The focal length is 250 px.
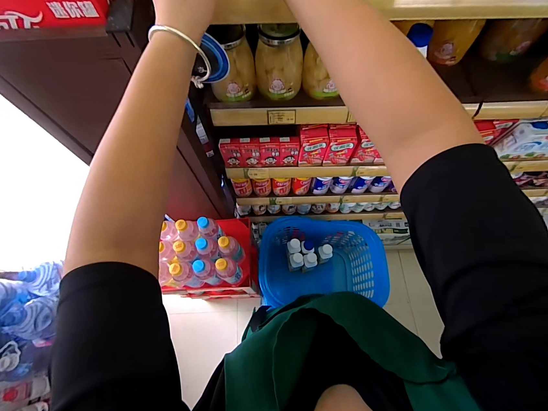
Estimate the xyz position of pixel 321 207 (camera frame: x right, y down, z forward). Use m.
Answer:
(0.191, 0.008, 1.010)

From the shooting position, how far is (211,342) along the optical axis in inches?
50.93

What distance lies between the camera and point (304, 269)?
1037 millimetres

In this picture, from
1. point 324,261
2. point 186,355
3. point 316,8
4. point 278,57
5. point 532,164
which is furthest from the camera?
point 186,355

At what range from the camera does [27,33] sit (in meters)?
0.31

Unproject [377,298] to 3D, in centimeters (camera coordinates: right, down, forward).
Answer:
(33.7, 30.4, 81.3)

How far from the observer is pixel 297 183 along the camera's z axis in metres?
0.82

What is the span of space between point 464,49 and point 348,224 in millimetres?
579

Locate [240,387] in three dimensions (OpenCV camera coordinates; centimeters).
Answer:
(-3.3, 17.8, 24.4)

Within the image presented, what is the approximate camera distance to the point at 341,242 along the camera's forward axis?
1.03 metres

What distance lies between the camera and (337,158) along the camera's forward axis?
2.172 feet

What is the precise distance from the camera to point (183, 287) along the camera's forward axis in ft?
2.68

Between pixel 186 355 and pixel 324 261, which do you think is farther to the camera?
pixel 186 355

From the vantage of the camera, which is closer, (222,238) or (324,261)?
(222,238)

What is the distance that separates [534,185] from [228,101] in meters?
1.03

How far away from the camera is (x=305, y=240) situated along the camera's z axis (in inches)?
39.21

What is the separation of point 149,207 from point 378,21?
0.29 m

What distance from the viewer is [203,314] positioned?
1.30m

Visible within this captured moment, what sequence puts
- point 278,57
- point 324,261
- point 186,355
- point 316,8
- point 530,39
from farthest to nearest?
point 186,355 > point 324,261 > point 530,39 > point 278,57 > point 316,8

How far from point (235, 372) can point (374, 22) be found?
0.38 meters

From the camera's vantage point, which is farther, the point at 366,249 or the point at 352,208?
the point at 352,208

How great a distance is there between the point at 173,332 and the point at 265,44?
4.170ft

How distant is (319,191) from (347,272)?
405 millimetres
